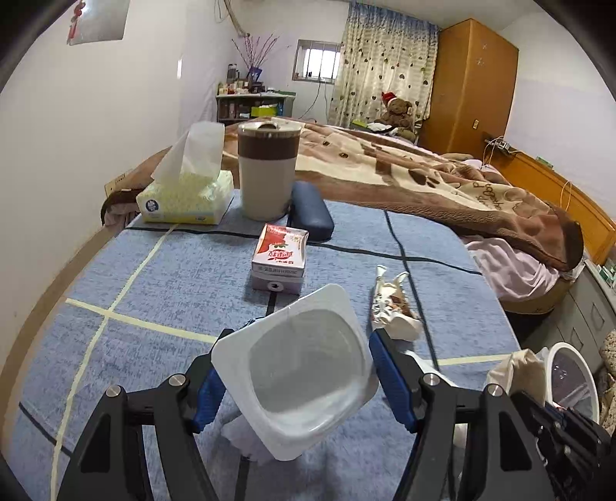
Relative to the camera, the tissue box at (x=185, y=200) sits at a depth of 28 cm.
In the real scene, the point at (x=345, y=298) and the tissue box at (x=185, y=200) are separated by 28 cm, point to point.
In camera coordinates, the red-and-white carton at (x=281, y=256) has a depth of 23 cm.
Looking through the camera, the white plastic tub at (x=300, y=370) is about 9 cm away.
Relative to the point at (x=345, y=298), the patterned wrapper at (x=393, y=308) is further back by 11 cm.
